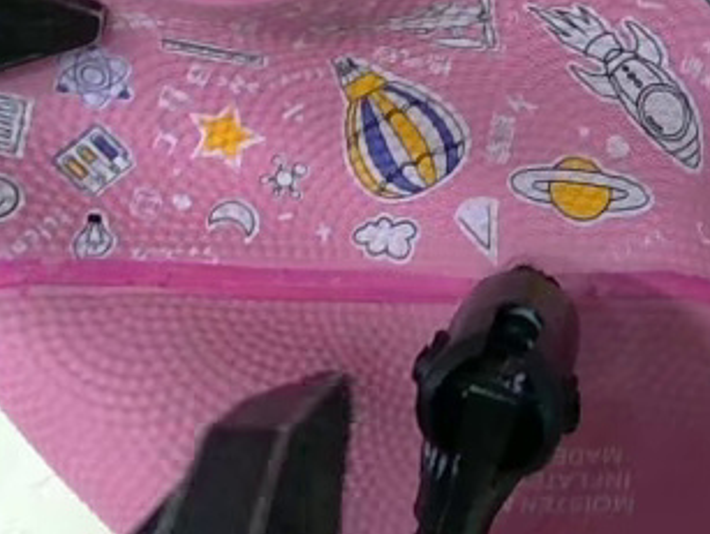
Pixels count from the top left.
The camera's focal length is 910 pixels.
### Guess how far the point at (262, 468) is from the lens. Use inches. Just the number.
2.9

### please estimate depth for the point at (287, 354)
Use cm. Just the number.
13.6

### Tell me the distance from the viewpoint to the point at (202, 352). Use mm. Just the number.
139

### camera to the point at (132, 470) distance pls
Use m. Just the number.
0.133

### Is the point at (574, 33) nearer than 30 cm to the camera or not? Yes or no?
yes

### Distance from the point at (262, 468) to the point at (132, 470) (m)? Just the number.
0.067

